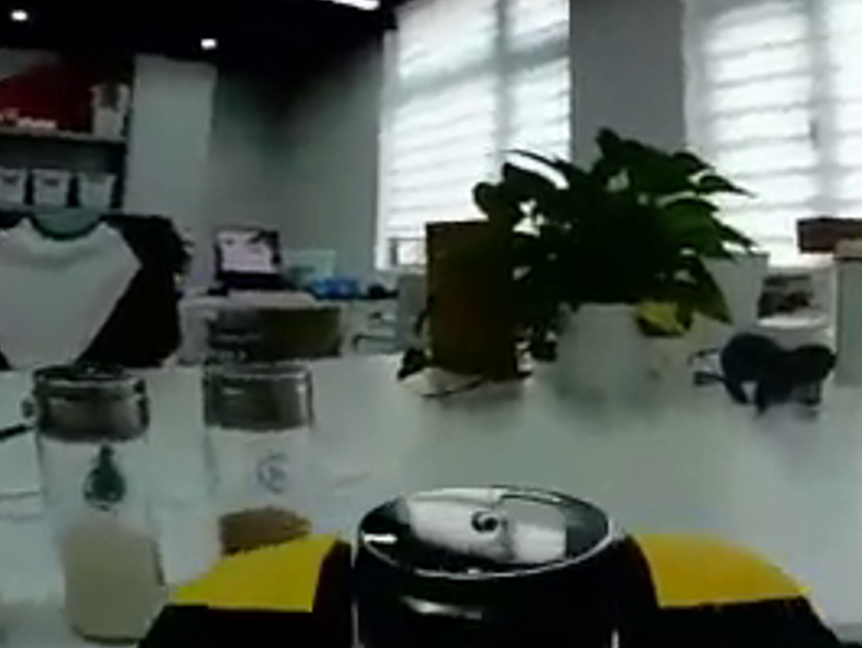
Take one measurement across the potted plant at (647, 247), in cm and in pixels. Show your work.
Physical size ≈ 29.3 cm
Edges: (516, 294), (722, 222)
Size in pixels = √((722 − 516)² + (294 − 222)²) = 218 px
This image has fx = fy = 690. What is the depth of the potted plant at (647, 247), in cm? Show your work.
Depth = focal length × physical size ÷ size in pixels = 690 × 29.3 ÷ 218 = 92.7 cm
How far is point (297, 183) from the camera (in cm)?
537.0
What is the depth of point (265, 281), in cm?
324.7
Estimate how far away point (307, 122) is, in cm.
528.4
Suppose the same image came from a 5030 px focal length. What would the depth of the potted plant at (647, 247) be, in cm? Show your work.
Depth = focal length × physical size ÷ size in pixels = 5030 × 29.3 ÷ 218 = 676.1 cm
